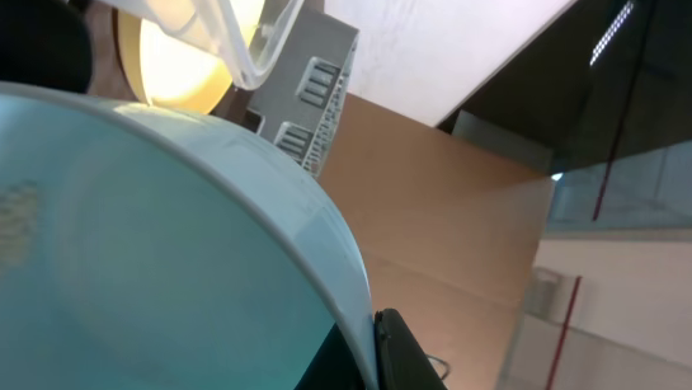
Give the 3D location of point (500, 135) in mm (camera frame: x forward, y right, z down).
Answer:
(1268, 487, -188)

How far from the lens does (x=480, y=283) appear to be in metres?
1.186

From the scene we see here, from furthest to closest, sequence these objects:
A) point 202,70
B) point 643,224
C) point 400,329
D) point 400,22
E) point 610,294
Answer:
point 610,294 > point 643,224 > point 400,22 > point 202,70 > point 400,329

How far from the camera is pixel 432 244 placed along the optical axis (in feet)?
3.870

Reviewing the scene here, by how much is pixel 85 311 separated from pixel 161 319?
0.023 meters

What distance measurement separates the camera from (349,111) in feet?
3.863

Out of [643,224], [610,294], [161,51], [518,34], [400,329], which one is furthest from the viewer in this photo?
[610,294]

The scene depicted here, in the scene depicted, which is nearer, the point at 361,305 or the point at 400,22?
the point at 361,305

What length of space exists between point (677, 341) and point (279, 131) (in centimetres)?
164.8

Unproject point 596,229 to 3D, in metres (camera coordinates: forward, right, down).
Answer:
(1.707, 1.068, 0.146)

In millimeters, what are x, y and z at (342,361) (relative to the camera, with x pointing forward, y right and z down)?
(70, -1, 28)

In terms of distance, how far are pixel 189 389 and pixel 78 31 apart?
5.26 inches

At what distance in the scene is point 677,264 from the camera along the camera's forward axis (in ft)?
4.596

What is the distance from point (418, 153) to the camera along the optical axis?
1190 millimetres

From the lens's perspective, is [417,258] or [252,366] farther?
[417,258]

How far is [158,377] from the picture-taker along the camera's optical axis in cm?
14.7

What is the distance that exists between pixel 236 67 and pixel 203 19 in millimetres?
24

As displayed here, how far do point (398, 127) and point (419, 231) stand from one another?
0.307m

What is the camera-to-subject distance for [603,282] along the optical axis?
1678 millimetres

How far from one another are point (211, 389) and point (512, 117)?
124.1 centimetres

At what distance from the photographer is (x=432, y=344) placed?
115.7cm

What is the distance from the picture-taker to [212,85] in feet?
1.160

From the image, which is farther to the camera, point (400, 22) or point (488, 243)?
point (488, 243)
